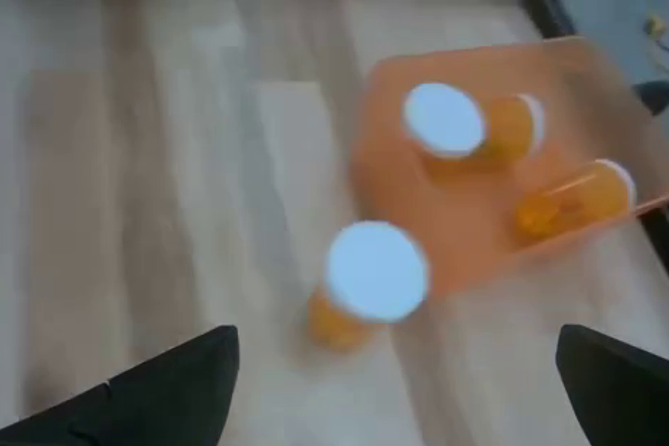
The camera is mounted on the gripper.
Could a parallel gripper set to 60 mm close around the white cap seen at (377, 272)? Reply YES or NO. YES
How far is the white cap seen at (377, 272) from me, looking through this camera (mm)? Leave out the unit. 195
